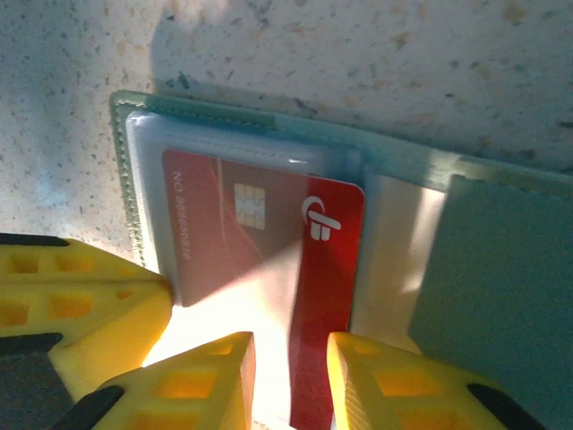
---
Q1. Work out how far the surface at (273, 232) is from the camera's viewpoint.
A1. 3.3 inches

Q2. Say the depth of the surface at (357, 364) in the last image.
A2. 2.8 inches

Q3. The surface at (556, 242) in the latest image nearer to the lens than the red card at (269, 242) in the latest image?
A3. Yes

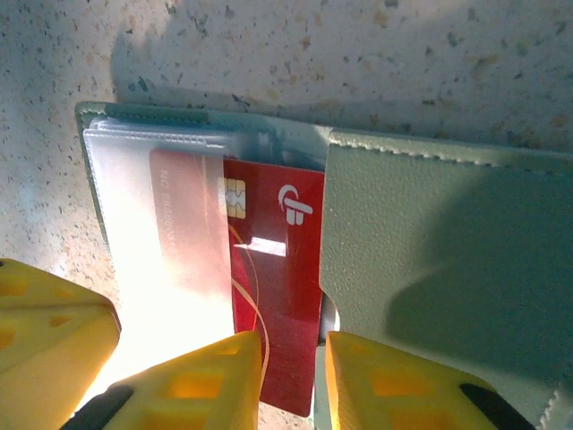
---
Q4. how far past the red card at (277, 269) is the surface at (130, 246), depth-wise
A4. 1.2 inches

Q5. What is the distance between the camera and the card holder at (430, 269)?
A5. 3.1 inches

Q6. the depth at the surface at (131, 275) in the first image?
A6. 4.4 inches

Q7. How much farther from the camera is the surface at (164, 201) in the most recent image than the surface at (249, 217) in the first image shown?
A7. 0.9 inches

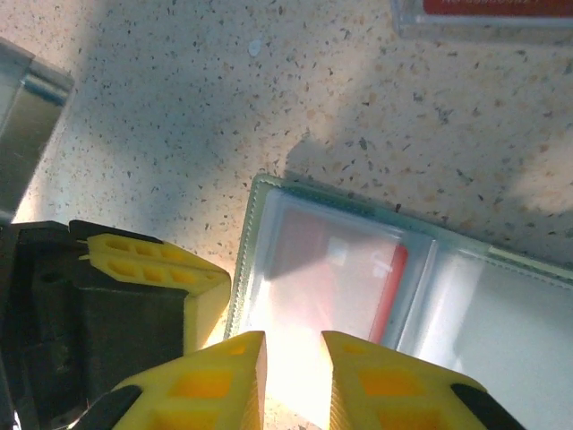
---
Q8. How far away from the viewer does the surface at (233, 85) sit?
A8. 6.9 inches

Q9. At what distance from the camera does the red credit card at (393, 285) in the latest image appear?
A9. 5.2 inches

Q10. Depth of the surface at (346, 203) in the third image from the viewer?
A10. 5.9 inches

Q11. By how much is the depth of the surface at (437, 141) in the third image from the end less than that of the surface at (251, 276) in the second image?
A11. 1.3 inches

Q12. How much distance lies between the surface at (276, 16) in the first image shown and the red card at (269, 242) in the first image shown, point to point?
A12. 2.0 inches

